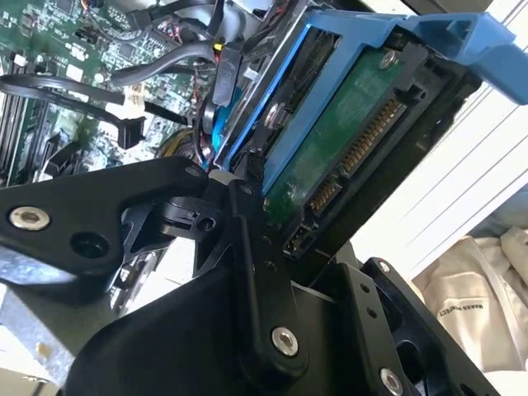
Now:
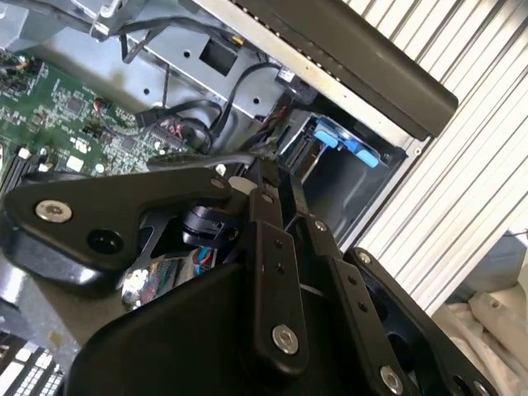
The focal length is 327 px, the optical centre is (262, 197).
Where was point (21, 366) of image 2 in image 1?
hidden
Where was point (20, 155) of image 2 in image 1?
[16, 62]
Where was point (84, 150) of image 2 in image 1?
[82, 58]
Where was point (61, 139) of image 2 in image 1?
[56, 44]
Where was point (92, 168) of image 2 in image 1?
[92, 79]
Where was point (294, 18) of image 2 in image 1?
out of view
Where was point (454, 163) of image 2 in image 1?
hidden
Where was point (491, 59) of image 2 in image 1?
out of view
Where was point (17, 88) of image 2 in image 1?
out of view
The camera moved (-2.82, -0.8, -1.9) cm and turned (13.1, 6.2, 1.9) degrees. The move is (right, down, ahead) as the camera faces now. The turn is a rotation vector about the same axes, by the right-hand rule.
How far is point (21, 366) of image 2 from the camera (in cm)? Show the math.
Match in image 1: hidden, so can't triangulate
Depth by eye ≈ 34.1 cm
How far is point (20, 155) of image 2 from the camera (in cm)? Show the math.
Match in image 1: (16, 62)
Lens distortion: small
Corrected for the turn = (16, 62) rotated by (-13.1, -6.2, -1.9) degrees = (-29, 144)
Parallax in x = -29 − 20 = -49 px
Pixels from centre = -29 − 262 = -291 px
Depth = (focal length × move right − pixels from centre × move ahead) ÷ parallax = (327 × (-2.82) − (-291) × (-1.9)) ÷ (-49) = (-922.14 − 552.9) ÷ (-49) = -1475.04 ÷ (-49) = 30.1 cm
